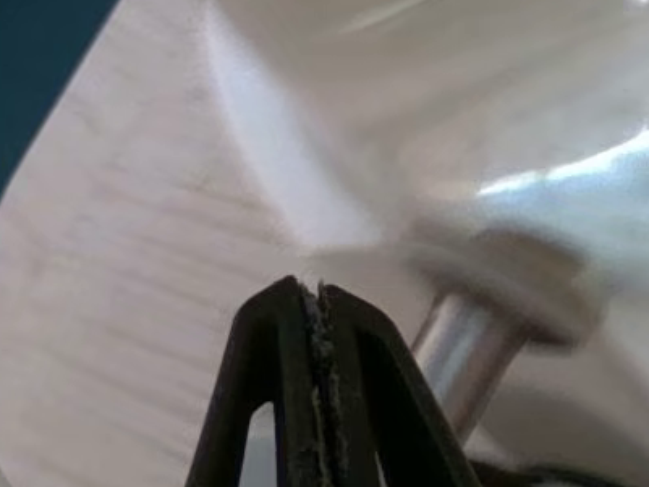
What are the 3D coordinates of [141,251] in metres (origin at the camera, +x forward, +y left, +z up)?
(0.501, 0.089, -0.004)

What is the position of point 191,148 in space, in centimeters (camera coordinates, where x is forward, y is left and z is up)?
(51.2, 6.6, 4.6)

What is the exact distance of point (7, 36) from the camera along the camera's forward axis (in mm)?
1069

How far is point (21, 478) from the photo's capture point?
1.577 feet

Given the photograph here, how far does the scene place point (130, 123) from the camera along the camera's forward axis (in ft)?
1.764

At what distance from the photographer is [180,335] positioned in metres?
0.472

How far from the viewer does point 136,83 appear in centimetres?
54.6

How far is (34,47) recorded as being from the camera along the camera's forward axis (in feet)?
3.408

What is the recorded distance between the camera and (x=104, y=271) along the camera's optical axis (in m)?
0.507

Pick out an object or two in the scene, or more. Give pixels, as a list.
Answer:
- tap (470, 355)

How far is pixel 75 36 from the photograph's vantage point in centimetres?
101.4
